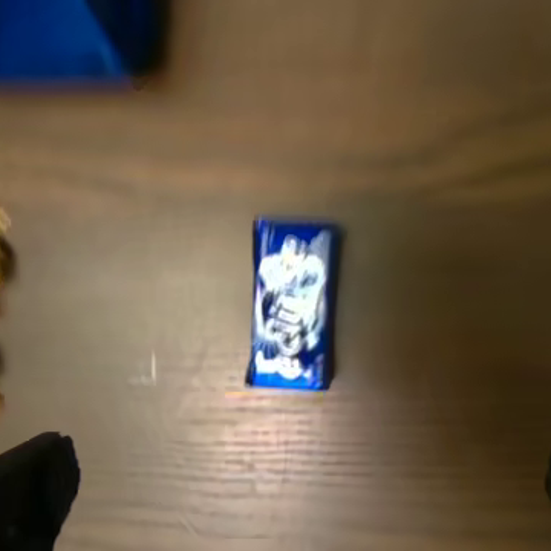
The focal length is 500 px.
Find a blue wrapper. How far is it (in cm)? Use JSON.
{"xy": [290, 303], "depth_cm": 22.3}
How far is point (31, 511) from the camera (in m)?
0.082
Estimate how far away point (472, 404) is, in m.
0.242
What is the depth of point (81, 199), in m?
0.253
